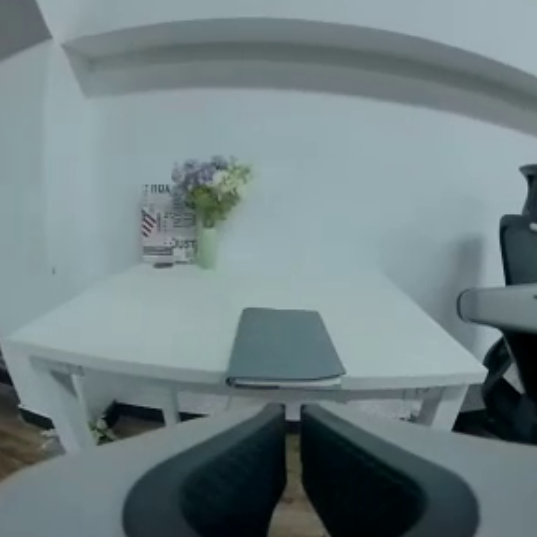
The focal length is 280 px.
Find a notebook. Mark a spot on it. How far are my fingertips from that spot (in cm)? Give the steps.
Where the fingertips would meet: pixel (310, 399), depth ≈ 11.0 cm
Notebook: pixel (280, 349), depth ≈ 41.1 cm
Ahead = object depth − fingertip depth = 41.1 − 11.0 = 30.1 cm
Right of the fingertips ≈ -2.4 cm
Down from the fingertips ≈ 6.6 cm
Total distance = √(ahead² + right² + down²) = √(30.1² + (-2.4)² + 6.6²) = 30.9 cm
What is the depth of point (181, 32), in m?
0.66
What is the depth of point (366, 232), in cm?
92.3
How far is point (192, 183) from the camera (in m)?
0.72
